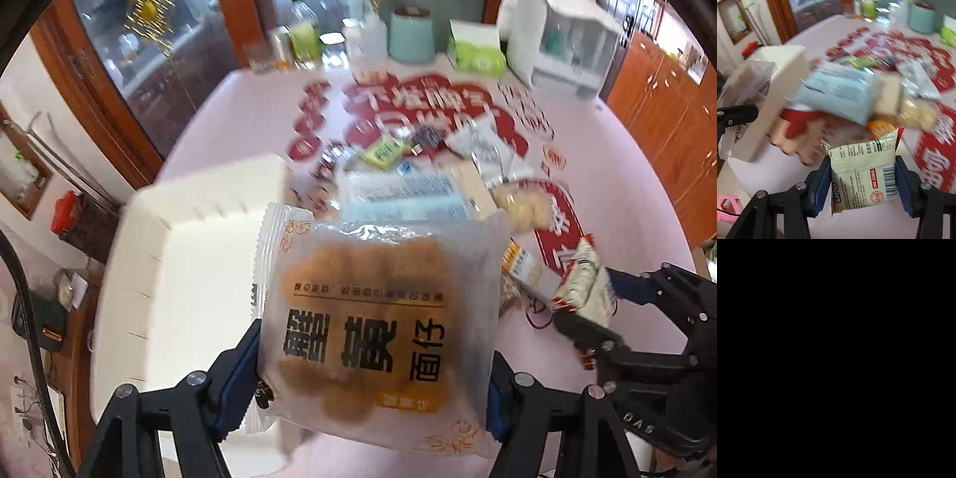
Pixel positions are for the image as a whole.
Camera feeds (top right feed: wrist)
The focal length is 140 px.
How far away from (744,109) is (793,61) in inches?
8.86

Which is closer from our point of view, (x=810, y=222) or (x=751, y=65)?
(x=751, y=65)

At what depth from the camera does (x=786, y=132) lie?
0.306 metres

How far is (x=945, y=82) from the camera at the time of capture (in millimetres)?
291

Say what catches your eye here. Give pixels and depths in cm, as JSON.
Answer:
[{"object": "pale blue bag", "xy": [837, 94], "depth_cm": 25.0}, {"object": "small cream snack packet", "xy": [865, 175], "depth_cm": 10.0}]

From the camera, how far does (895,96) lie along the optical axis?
0.265 metres

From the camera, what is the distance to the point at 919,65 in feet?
0.838

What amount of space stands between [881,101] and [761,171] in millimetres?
300

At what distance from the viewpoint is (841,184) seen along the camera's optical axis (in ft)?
0.334

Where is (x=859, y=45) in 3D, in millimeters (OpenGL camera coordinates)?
(70, 259, -444)

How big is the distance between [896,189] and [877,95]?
22.0 centimetres

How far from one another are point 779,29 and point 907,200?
1.527 metres

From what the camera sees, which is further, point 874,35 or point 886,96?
point 874,35

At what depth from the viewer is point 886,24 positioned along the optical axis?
0.533 m

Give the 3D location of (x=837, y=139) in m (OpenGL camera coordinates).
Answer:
(0.001, -0.039, -0.271)

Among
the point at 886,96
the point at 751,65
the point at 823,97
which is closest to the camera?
the point at 751,65

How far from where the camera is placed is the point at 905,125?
0.248 metres

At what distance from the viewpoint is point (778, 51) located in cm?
38.3
